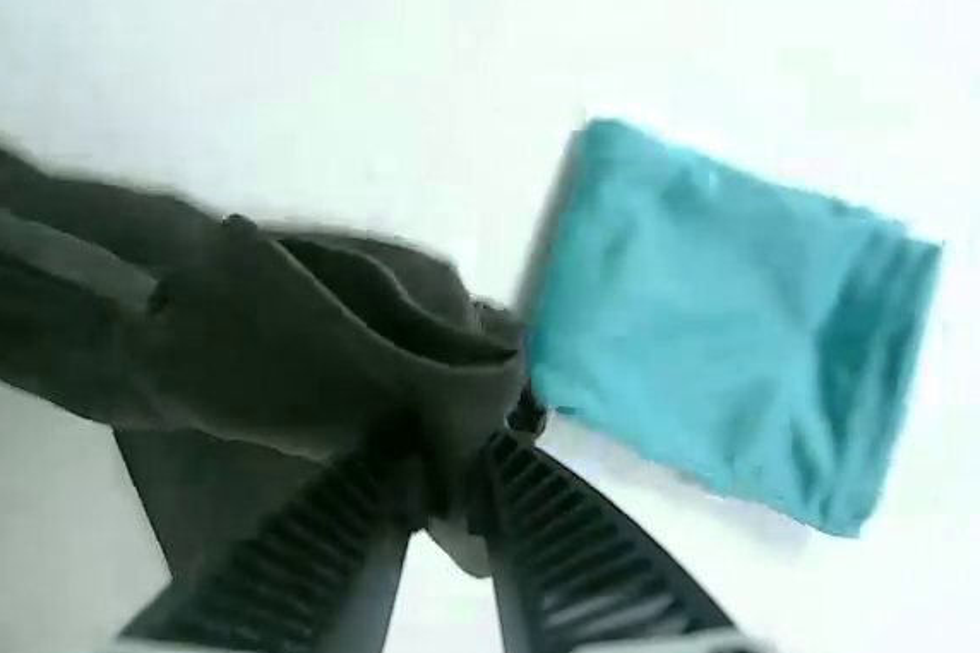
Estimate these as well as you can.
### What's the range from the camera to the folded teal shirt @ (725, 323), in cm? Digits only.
32.9

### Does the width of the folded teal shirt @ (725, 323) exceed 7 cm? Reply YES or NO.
YES

